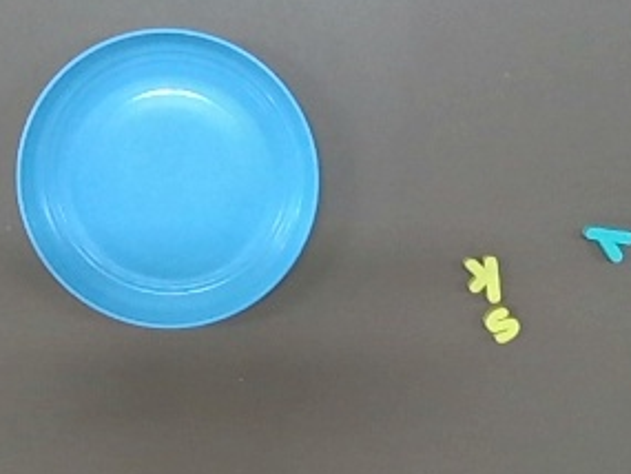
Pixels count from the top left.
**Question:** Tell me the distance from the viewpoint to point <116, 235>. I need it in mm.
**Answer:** 579

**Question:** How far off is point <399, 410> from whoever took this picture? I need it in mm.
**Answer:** 628

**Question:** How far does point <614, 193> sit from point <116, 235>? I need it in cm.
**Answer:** 34.4

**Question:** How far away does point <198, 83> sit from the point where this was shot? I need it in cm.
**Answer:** 56.4

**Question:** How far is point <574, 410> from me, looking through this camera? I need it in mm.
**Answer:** 640

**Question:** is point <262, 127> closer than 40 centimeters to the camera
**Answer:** No.

